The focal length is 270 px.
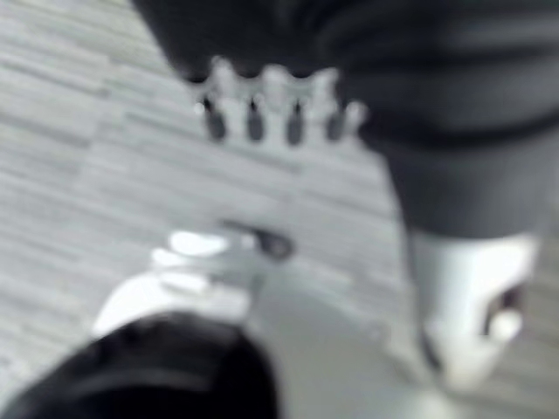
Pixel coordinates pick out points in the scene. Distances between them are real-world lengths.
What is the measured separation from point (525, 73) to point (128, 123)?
66.0 cm

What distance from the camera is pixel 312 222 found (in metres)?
0.615

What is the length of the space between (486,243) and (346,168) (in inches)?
18.37

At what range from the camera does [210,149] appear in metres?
0.585

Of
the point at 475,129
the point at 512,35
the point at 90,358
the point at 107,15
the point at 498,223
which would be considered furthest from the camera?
the point at 107,15

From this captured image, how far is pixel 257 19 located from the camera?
0.080m

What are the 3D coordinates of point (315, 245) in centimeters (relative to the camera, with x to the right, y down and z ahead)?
(6.9, 4.7, 62.1)

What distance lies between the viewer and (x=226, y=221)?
59.9cm

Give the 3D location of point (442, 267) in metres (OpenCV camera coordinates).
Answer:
(0.093, 0.025, 0.162)

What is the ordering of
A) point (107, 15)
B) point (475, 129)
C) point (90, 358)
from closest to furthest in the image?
point (475, 129)
point (90, 358)
point (107, 15)

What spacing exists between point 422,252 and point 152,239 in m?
0.578

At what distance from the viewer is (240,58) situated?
96 millimetres

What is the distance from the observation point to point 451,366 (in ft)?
0.743

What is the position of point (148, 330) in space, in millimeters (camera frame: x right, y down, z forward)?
(-96, 73, 191)

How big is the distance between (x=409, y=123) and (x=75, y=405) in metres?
0.211

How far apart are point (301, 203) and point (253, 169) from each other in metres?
0.128

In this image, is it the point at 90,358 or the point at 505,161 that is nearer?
the point at 505,161

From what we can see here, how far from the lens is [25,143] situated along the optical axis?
22.44 inches

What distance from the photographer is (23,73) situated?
1.849ft

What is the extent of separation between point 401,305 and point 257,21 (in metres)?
0.682

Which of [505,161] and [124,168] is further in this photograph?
[124,168]

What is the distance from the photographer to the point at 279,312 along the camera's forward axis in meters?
0.243

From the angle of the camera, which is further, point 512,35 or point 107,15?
point 107,15
